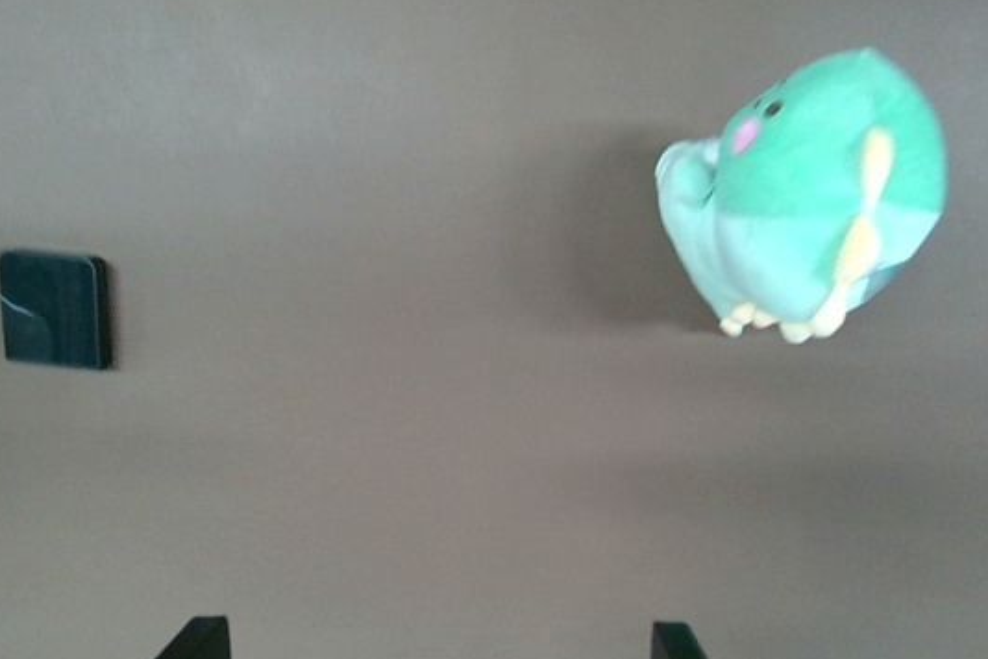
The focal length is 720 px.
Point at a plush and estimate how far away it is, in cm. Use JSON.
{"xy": [800, 210], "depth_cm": 32.7}
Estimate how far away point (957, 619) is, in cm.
55.9
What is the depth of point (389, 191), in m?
0.50
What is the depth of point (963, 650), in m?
0.57
